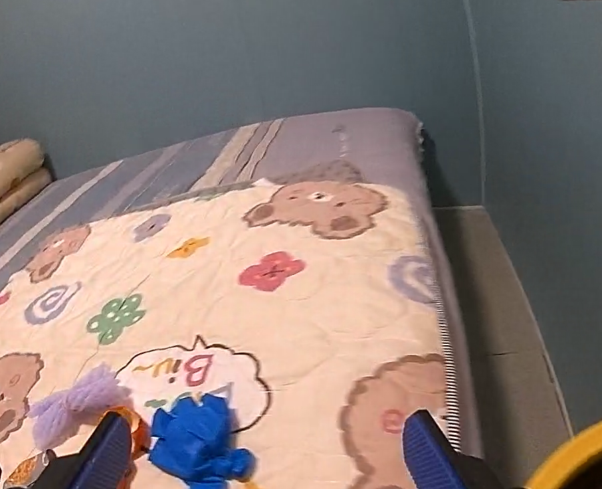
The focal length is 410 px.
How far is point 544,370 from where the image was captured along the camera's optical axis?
2.899 feet

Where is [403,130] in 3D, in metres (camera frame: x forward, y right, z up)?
(1.248, 0.324, 0.368)

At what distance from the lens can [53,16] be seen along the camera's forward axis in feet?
4.897

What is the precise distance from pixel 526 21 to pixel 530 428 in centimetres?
97.0

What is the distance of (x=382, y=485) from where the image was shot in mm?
247

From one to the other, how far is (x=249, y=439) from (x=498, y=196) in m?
1.394

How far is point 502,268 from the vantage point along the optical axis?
1.282 metres

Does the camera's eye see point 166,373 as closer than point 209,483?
No

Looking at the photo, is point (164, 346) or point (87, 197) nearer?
point (164, 346)

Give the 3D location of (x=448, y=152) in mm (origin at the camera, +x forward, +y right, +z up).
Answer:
(1605, 610, 395)

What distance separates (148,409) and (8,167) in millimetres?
1802

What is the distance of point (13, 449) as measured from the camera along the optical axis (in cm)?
33.9

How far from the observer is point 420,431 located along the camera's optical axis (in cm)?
10.4

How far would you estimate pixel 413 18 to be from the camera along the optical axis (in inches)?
53.55

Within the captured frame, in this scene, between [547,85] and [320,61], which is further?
[320,61]

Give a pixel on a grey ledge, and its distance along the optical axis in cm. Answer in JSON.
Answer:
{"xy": [501, 300], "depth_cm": 115.5}

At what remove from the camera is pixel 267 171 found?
40.41 inches

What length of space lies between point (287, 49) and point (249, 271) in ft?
4.150
